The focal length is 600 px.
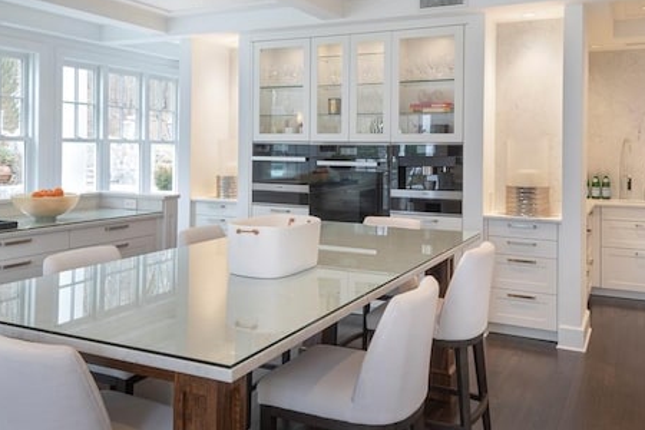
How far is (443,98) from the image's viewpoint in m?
4.66

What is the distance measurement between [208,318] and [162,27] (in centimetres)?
446

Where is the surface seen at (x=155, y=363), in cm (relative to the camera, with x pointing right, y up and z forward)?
(-39, -35, 143)

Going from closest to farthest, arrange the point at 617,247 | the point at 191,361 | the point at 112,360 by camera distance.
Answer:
1. the point at 191,361
2. the point at 112,360
3. the point at 617,247

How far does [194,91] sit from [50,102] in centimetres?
133

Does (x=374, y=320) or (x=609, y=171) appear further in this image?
(x=609, y=171)

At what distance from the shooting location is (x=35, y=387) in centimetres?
137

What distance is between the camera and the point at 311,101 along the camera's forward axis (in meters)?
5.14

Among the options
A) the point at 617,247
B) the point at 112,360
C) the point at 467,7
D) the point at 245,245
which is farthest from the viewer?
the point at 617,247

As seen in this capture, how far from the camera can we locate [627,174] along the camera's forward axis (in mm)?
6193

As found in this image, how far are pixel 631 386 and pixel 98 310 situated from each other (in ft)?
10.4

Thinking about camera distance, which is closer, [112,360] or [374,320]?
[112,360]

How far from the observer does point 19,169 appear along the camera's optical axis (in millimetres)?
5456

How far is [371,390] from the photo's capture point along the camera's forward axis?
187 centimetres

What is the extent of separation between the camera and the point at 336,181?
5.09m

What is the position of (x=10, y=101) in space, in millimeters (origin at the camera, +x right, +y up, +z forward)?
(-2790, 1022, 5322)

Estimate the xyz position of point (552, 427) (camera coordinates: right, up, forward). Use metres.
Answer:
(1.14, -1.05, 3.05)

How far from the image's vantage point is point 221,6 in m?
5.07

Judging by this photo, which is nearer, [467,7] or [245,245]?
[245,245]

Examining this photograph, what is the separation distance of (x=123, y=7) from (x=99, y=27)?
38.4 inches

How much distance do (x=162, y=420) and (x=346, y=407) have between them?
1.83ft

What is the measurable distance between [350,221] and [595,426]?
99.0 inches

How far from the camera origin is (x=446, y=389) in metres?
3.01
